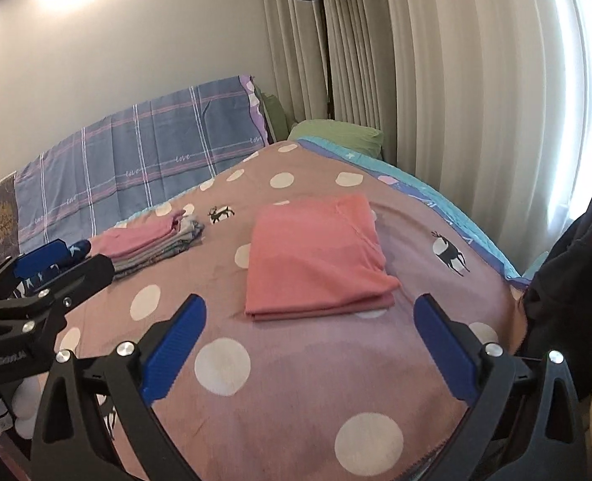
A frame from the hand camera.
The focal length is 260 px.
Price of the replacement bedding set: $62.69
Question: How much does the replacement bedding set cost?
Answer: It costs $62.69.

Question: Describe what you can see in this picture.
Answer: Your gripper's dark fingers with blue pads are held over a bed with a pink, white-spotted cover, on which folded clothes or cloths are lying, with pale curtains behind it.

Question: Not the pixel distance, the real one: how far is the spot at pixel column 166, row 242 from the folded pink cloth at column 317, row 258, in centimetres?
Answer: 29.9 centimetres

Question: how far away is the folded pink cloth at column 317, row 258 from the camera in this shot
I need it in centimetres.
Answer: 34.0 centimetres

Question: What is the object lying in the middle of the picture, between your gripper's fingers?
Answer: It is a folded pink piece of cloth or clothing.

Question: How far does the spot at pixel column 166, row 242 lie from the point of view of this shot, in centimetres?
Answer: 44.9 centimetres

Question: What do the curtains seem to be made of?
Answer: The curtains seem to be made of fabric.

